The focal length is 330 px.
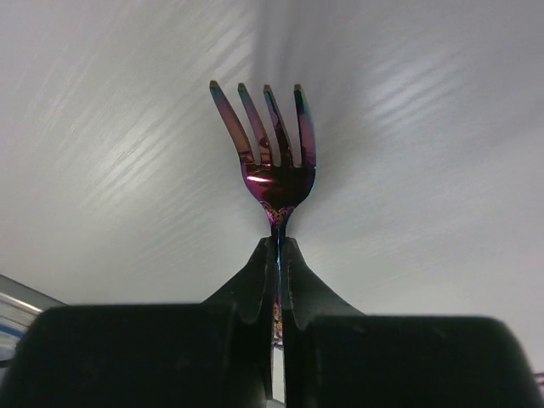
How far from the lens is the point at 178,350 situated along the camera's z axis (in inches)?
1.24

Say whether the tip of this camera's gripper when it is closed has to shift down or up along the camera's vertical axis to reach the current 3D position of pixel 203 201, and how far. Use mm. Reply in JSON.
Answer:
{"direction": "up", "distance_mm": 20}

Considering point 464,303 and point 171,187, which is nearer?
point 171,187

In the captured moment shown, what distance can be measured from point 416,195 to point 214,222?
88 millimetres

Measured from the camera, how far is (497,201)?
0.13 metres

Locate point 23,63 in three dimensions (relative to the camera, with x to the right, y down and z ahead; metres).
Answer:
(-0.086, -0.048, 0.111)

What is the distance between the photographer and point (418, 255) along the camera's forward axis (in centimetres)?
15.5

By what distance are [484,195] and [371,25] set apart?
0.260 ft

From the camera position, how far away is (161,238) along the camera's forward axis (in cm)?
16.9

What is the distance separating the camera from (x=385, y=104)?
0.348ft

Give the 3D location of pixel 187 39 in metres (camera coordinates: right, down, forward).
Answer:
(-0.027, -0.050, 0.100)

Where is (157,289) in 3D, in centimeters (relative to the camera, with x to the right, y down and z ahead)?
(-7.4, 5.3, 20.6)

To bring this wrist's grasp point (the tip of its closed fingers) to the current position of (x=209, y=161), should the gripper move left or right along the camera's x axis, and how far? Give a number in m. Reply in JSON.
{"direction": "left", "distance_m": 0.027}

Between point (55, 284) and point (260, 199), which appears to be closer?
point (260, 199)

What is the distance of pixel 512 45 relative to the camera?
0.296 feet

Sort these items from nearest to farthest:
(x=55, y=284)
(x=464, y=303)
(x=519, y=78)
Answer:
(x=519, y=78), (x=464, y=303), (x=55, y=284)

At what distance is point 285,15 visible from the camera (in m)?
0.09

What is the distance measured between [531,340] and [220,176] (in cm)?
20.5

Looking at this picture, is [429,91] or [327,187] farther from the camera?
[327,187]

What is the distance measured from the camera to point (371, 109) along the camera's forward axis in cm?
10.8

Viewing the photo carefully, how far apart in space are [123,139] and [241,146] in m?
0.05

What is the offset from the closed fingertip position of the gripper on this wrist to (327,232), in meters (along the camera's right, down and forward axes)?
(0.022, -0.007, 0.002)

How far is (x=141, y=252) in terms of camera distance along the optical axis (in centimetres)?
18.0

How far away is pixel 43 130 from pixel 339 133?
0.377 ft

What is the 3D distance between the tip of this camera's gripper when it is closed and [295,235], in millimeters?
11

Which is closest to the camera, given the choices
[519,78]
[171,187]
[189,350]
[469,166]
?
[189,350]
